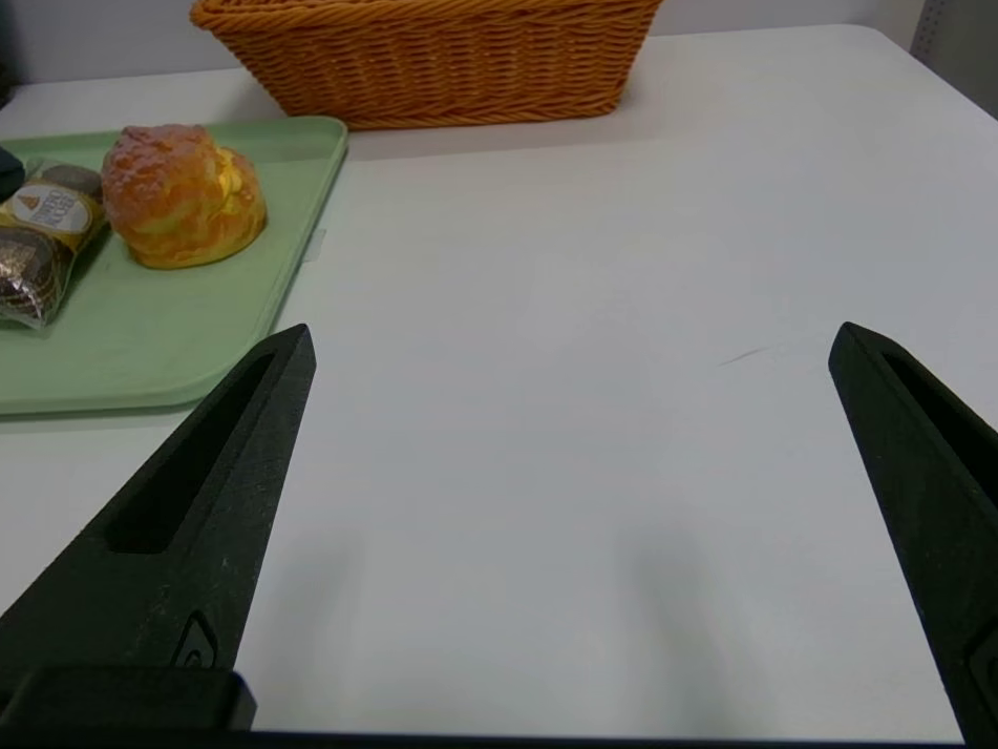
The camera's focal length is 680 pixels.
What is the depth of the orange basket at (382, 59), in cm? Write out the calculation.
Actual size: about 24.0 cm
Edge pixels: (240, 60), (633, 60)
Size in the image = 633 - 240 = 393 px
Distance from the camera = focal length * actual size / size in the image = 680 * 24.0 / 393 = 41.5 cm
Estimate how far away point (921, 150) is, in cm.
38.5
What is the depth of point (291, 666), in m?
0.19
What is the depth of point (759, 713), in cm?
17.0
